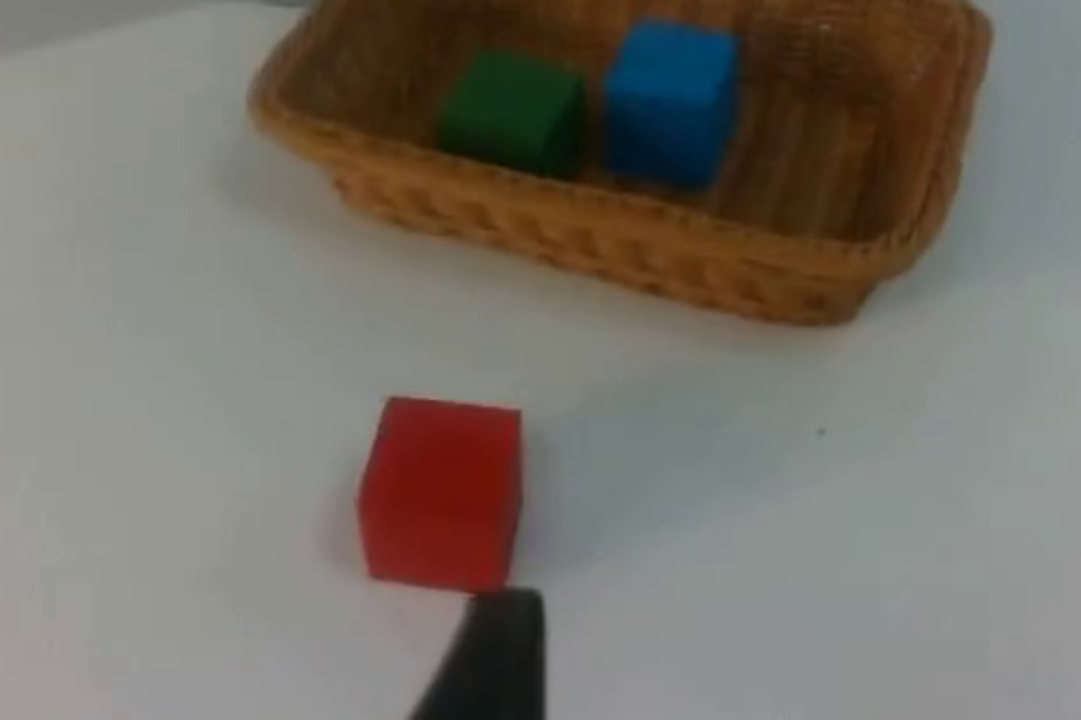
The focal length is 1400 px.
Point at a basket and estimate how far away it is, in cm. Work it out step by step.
Pixel: (581, 238)
Edges: (297, 20), (958, 178)
Apparent size = √((958 - 297)² + (178 - 20)²) = 680 px
True size ≈ 29.6 cm
Distance = focal length · true size / apparent size = 1400 · 29.6 / 680 = 60.9 cm
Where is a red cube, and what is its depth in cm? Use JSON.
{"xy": [442, 490], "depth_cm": 47.3}
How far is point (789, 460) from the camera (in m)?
0.540
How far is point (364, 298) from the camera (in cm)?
60.7
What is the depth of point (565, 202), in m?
0.551
